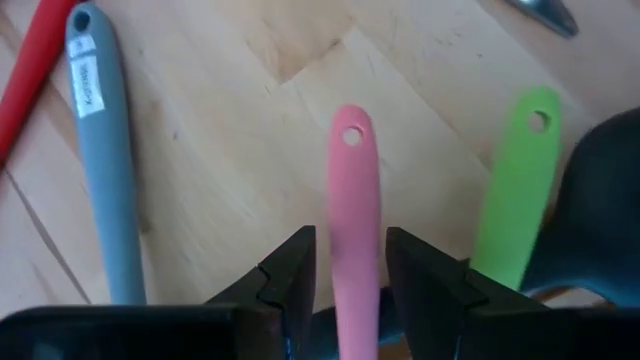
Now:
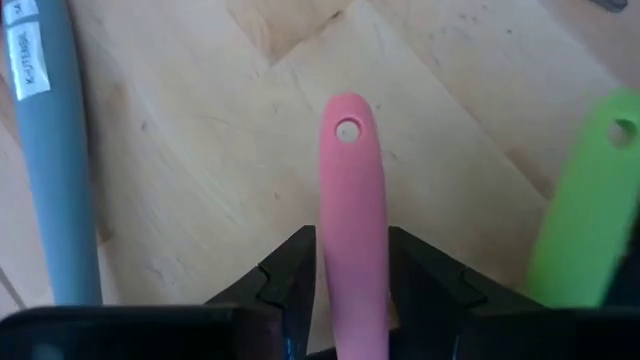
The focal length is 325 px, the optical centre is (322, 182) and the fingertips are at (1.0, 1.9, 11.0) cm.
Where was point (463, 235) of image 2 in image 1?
[440, 226]
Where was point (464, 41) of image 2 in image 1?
[441, 62]
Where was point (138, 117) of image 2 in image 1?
[171, 128]
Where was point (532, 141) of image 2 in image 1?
[497, 144]
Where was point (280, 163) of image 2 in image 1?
[287, 165]
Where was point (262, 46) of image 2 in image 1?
[272, 69]
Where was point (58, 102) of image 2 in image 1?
[110, 119]
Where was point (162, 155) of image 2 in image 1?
[190, 160]
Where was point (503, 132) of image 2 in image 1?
[473, 137]
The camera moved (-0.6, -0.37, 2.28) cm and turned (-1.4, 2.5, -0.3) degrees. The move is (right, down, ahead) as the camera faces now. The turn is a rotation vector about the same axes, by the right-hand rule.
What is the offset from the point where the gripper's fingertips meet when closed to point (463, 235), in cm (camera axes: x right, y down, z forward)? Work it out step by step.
In image 1: (440, 226)
Lens distortion: small
Corrected for the turn = (440, 226) rotated by (1.4, -2.5, 0.3) degrees = (424, 218)
Disparity in x = 424 - 463 = -39 px
Pixels from centre = 424 - 322 = 102 px
Depth = (focal length × move right - pixels from centre × move ahead) / disparity = (325 × (-0.6) - 102 × 2.28) / (-39) = (-195 - 232.56) / (-39) = -427.56 / (-39) = 11.0 cm
Right of the camera = (x - centre x) × depth / focal length = (463 - 322) × 11.0 / 325 = 4.8 cm
Down from the camera = (y - centre y) × depth / focal length = (235 - 182) × 11.0 / 325 = 1.8 cm
Offset = (right, down, depth) - fingertips = (4.8, 1.8, 11.0) - (1.0, 1.9, 11.0) = (3.8, -0.1, 0.0) cm
Is that point where the fingertips would close? maybe
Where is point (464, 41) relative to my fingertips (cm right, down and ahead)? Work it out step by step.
In image 1: (441, 62)
Lens distortion: small
Corrected for the turn = (441, 62) rotated by (1.4, -2.5, 0.3) degrees = (427, 55)
Disparity in x = 427 - 464 = -37 px
Pixels from centre = 427 - 322 = 105 px
Depth = (focal length × move right - pixels from centre × move ahead) / disparity = (325 × (-0.6) - 105 × 2.28) / (-37) = (-195 - 239.4) / (-37) = -434.4 / (-37) = 11.7 cm
Right of the camera ≈ 5.2 cm
Down from the camera ≈ -5.2 cm
Offset = (right, down, depth) - fingertips = (5.2, -5.2, 11.7) - (1.0, 1.9, 11.0) = (4.2, -7.1, 0.7) cm
Is that point where the fingertips would close? no
